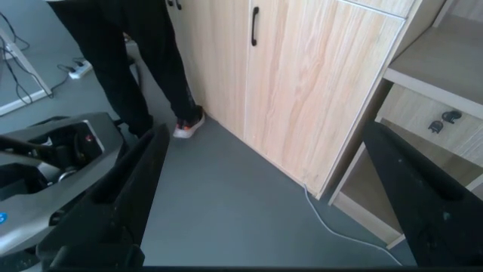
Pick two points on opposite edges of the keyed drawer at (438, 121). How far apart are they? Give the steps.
Physical span ≈ 9.6 cm
Endpoints: (430, 140), (447, 105)
Span in the image = √((447 - 430)² + (140 - 105)²) = 39 px
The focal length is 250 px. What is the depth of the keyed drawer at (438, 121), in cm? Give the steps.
Distance from the camera = focal length × physical span / span in the image = 250 × 9.6 / 39 = 61.5 cm
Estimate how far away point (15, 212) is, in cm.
77.4
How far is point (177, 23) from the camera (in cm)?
102.4
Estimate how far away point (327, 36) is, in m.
0.634
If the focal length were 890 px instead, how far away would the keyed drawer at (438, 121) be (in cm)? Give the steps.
Distance from the camera = focal length × physical span / span in the image = 890 × 9.6 / 39 = 219.1 cm
